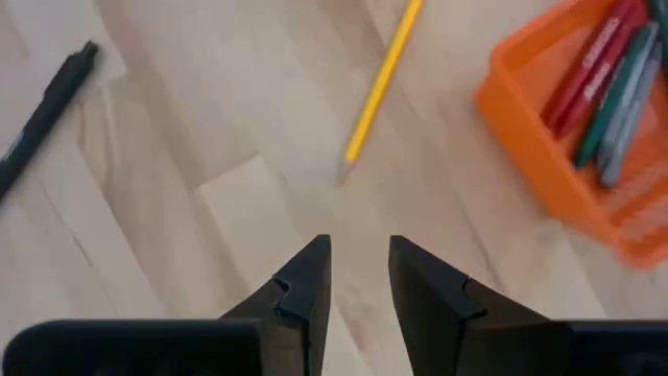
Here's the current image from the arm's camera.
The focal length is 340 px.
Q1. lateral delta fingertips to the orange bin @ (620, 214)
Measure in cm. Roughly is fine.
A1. That's 14cm right.

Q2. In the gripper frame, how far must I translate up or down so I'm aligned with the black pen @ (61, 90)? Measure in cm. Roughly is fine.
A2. The gripper should go 4cm up.

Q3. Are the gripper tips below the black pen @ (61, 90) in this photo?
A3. Yes.

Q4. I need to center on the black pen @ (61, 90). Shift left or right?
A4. I'd say left.

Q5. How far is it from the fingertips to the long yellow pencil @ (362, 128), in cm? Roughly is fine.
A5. Approximately 10cm.

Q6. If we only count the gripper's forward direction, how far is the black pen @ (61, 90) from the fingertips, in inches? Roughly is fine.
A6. 4in more.

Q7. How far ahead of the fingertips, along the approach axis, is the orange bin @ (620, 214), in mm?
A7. Approx. 63mm.

